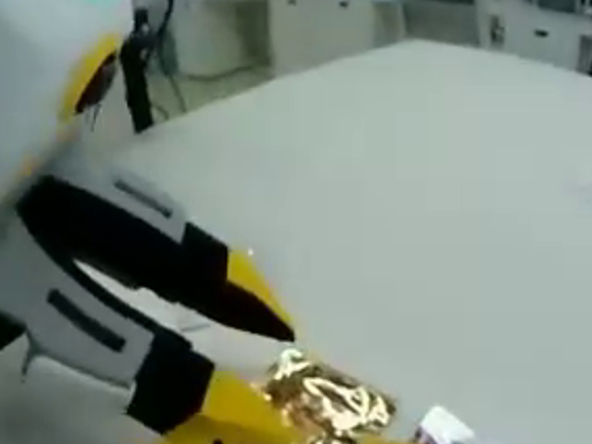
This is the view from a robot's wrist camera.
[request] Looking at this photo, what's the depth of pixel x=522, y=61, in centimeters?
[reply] About 80.9 cm
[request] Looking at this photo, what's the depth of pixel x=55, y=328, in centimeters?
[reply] About 10.8 cm
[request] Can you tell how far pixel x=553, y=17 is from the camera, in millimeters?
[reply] About 2008 mm
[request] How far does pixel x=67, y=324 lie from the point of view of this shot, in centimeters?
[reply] About 11.2 cm
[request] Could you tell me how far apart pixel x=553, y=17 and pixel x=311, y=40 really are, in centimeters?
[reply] About 146.2 cm
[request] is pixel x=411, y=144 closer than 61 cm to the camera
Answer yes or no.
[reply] Yes
